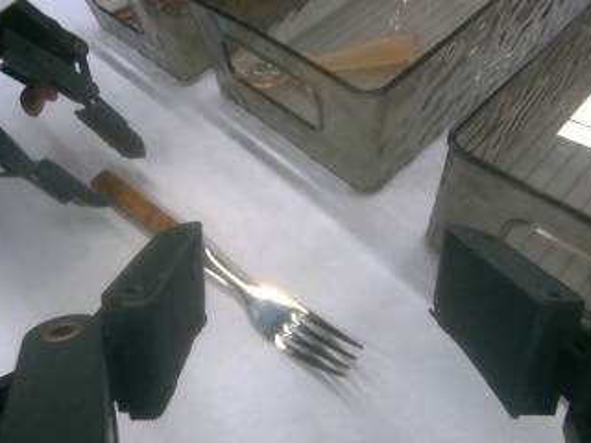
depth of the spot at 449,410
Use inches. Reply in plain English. From the lens, the spot at 449,410 is about 6.8 in away.
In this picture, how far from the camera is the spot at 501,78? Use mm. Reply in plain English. Seen from the camera, the spot at 501,78 lies at a depth of 263 mm.
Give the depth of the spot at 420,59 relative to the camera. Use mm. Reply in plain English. The distance between the lens and the spot at 420,59 is 180 mm.
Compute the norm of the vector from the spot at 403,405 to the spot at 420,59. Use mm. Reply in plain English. The spot at 403,405 and the spot at 420,59 are 153 mm apart.
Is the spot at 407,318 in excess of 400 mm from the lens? no
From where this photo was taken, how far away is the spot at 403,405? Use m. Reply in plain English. The range from the camera to the spot at 403,405 is 0.176 m.
